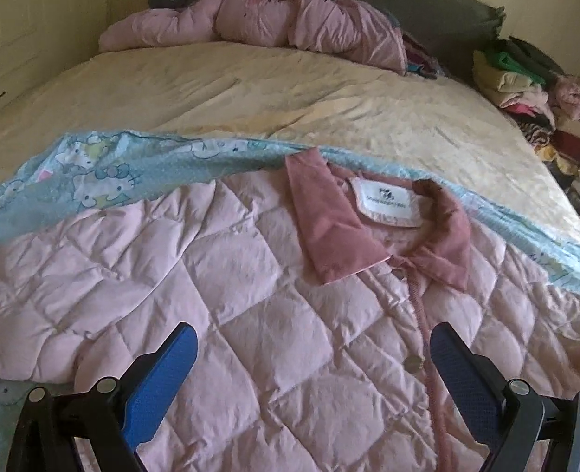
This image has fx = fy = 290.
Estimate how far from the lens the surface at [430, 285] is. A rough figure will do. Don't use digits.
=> twenty-six centimetres
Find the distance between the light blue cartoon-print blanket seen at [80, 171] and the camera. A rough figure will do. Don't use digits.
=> thirty-four centimetres
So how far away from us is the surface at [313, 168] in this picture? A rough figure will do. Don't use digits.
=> thirty-one centimetres
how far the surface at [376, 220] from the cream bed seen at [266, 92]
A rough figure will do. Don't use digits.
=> forty-six centimetres
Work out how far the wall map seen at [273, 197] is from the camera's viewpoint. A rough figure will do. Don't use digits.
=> not in the image
